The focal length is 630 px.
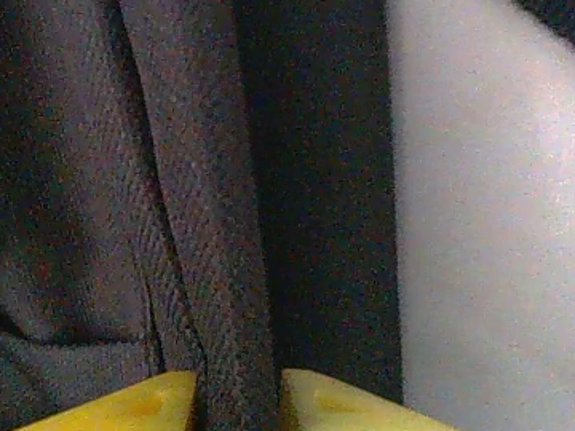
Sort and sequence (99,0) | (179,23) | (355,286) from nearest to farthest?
(179,23) < (99,0) < (355,286)

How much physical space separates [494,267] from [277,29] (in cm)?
5.5

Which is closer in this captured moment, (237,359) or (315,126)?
(237,359)

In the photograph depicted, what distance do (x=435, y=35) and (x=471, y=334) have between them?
0.052 metres

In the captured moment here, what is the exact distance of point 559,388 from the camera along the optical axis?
0.106 meters

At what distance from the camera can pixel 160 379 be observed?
0.287ft

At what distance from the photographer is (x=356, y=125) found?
111mm

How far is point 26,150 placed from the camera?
14.1cm

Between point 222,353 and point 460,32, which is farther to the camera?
point 460,32

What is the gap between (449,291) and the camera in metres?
0.115

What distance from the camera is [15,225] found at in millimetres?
147

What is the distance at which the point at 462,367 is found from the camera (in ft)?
0.380

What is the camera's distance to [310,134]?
112 mm

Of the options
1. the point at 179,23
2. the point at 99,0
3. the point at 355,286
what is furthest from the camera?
the point at 355,286

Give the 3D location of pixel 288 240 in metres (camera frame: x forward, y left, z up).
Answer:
(0.119, 0.000, -0.005)

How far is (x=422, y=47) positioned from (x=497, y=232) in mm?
34

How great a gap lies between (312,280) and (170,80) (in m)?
0.060

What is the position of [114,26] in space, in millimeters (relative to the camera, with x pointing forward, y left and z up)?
(93, 27, 29)

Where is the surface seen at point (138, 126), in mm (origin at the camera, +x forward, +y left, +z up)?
(96, 23, 14)

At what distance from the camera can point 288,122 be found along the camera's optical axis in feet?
0.366

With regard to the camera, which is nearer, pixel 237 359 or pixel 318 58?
pixel 237 359
